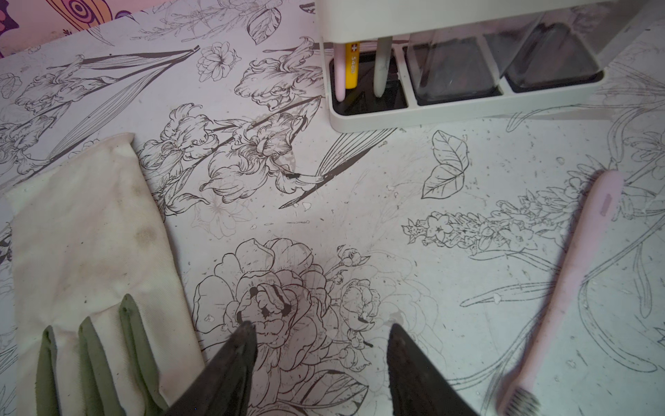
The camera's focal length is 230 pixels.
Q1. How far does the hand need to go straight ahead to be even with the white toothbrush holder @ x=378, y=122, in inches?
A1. about 6.1 inches

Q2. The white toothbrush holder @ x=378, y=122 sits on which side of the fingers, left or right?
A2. right

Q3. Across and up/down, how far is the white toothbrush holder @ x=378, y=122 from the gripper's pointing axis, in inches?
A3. 2.0 inches right / 2.1 inches up

